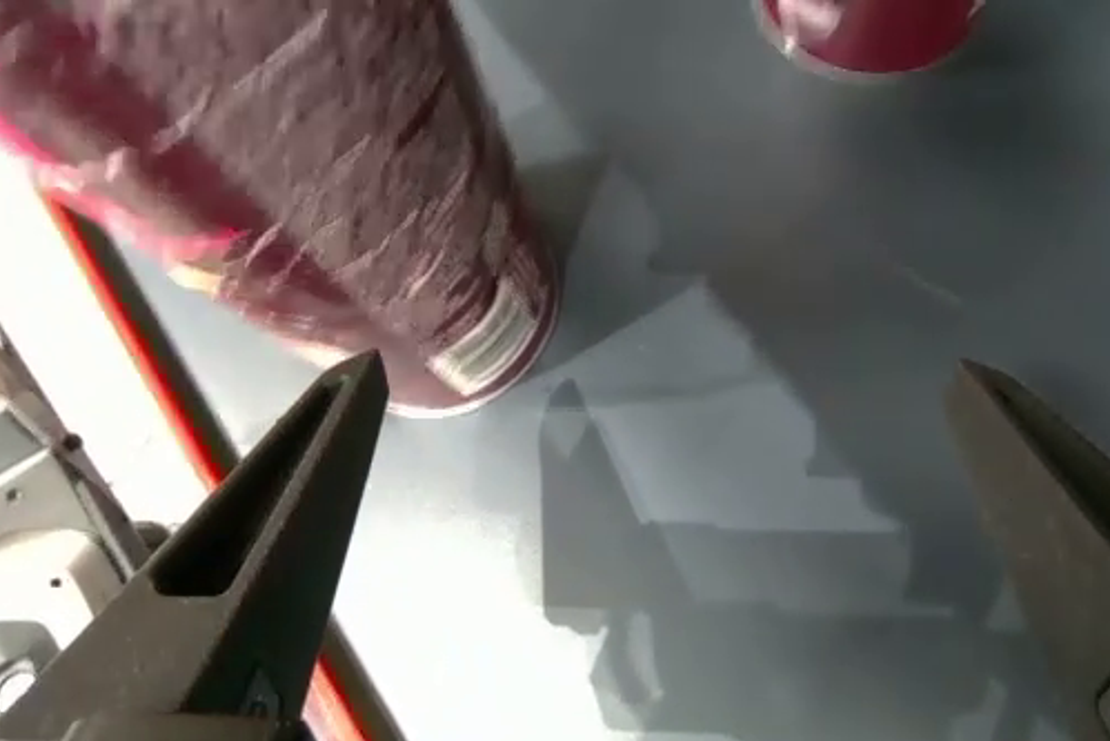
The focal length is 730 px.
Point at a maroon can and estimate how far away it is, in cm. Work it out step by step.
Location: (850, 36)
Endpoints: (770, 38), (964, 38)
Apparent span = 964 - 770 = 194 px
Real span ~ 5.4 cm
Distance from the camera = focal length * real span / apparent span = 730 * 5.4 / 194 = 20.3 cm
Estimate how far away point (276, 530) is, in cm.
8.2
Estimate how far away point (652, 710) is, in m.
0.182
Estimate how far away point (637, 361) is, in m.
0.201
